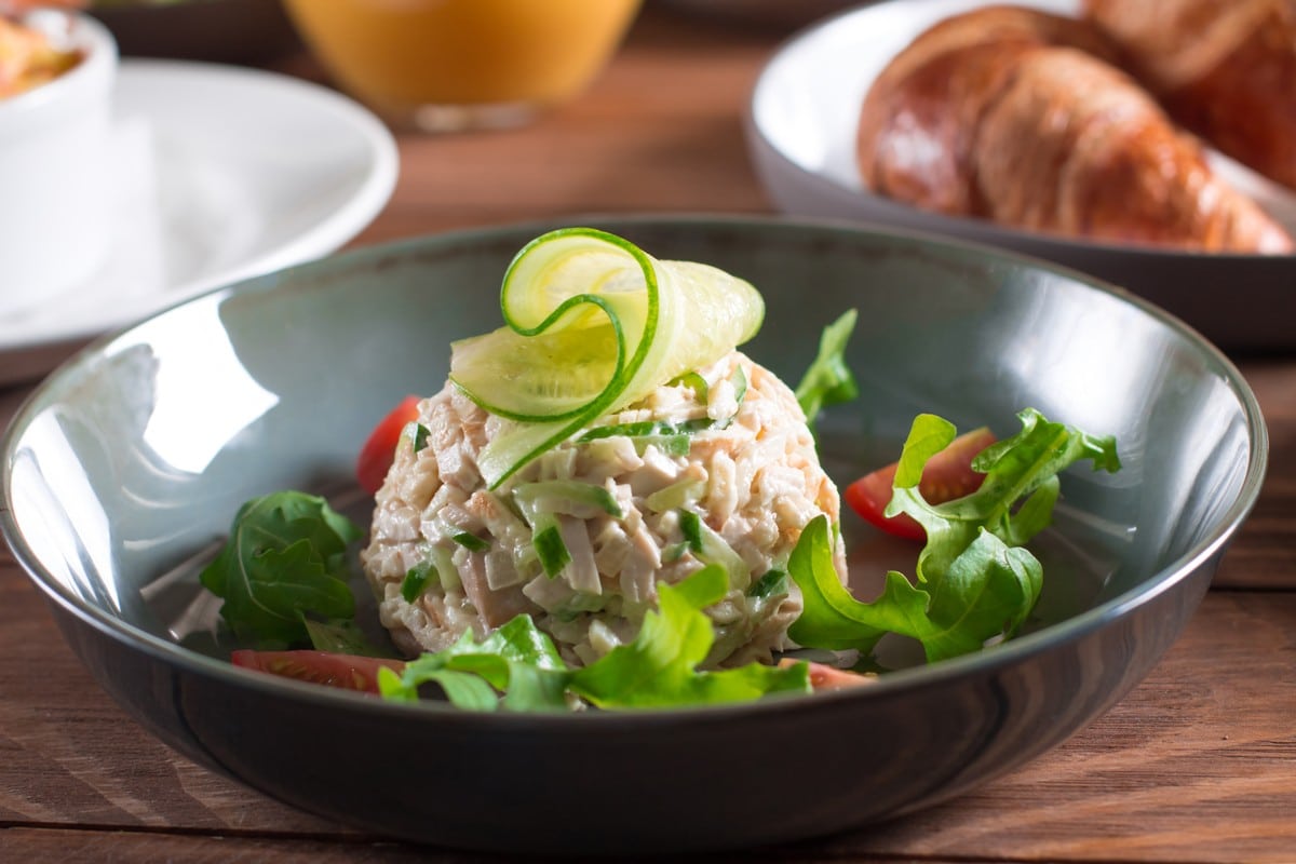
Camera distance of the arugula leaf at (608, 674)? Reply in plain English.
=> Seen from the camera, the arugula leaf at (608, 674) lies at a depth of 38.6 cm.
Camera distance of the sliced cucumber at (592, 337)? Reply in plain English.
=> Seen from the camera, the sliced cucumber at (592, 337) lies at a depth of 42.8 cm.
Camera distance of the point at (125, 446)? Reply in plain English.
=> Seen from the camera, the point at (125, 446) lies at a depth of 48.0 cm.
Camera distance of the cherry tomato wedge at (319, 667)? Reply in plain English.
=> Seen from the camera, the cherry tomato wedge at (319, 667) lies at a depth of 42.5 cm.
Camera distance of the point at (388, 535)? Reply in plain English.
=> Seen from the camera, the point at (388, 535) lies at a depth of 45.6 cm.
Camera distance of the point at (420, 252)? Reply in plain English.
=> Seen from the camera, the point at (420, 252) lies at a depth of 53.9 cm.
